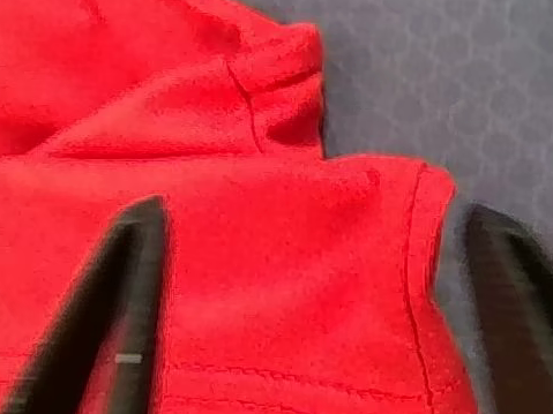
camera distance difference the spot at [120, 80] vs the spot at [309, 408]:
3.0 cm
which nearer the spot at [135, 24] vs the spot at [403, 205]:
the spot at [403, 205]
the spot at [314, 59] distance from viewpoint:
15.8 cm
